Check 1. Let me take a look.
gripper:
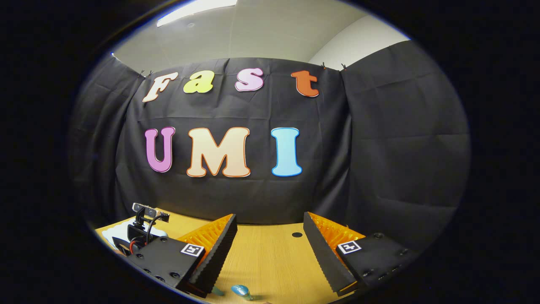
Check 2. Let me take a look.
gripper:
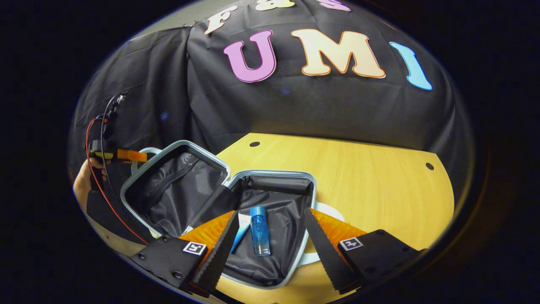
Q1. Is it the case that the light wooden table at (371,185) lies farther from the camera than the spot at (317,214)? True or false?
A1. True.

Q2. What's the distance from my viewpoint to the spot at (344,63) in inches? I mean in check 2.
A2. 14.3 in.

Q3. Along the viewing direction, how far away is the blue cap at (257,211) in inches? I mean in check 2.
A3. 12.0 in.

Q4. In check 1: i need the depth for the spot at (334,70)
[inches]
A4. 35.4 in.

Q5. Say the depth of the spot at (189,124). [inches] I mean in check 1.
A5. 28.2 in.

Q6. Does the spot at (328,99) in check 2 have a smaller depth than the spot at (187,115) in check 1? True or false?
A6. True.

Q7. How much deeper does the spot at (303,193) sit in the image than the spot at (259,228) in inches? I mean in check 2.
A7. 2.7 in.

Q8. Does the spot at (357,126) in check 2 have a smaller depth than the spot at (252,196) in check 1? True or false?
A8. True.

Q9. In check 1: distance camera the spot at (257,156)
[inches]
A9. 30.0 in.

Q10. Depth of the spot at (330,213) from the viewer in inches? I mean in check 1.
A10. 32.0 in.

